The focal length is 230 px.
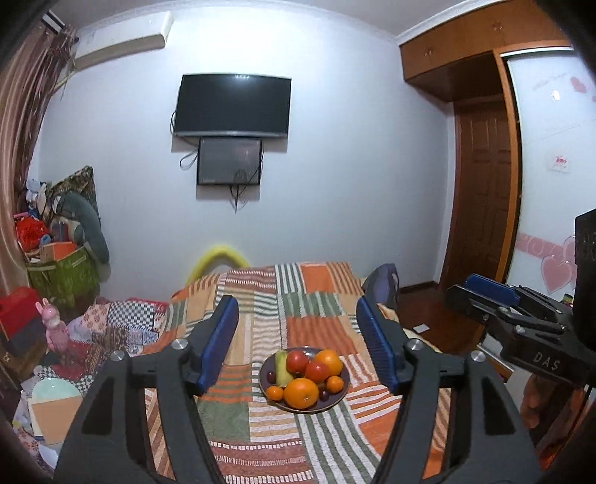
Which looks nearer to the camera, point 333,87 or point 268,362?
point 268,362

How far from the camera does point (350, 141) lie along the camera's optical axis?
1.561 meters

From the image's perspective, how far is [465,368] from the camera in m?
0.065

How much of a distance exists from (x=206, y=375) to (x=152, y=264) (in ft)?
5.267

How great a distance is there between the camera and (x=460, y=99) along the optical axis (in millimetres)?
1547

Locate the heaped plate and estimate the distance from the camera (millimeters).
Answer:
(345, 387), 401 millimeters

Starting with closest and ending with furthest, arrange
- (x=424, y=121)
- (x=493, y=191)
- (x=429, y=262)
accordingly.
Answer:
1. (x=493, y=191)
2. (x=424, y=121)
3. (x=429, y=262)

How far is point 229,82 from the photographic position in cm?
115.0

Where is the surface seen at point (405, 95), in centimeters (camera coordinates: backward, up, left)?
(-159.6, 130.4, -95.9)

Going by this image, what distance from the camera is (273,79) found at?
122.6 cm

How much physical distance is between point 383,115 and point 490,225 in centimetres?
136.1

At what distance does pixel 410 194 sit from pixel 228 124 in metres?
1.577

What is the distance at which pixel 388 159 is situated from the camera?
5.545 feet

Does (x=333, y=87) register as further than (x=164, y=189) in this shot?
Yes

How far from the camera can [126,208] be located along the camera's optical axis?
3.948ft

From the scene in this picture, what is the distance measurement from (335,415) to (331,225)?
1418 mm

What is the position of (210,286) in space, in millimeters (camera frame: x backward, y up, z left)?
(-703, -153, 289)

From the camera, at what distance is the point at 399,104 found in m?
1.599
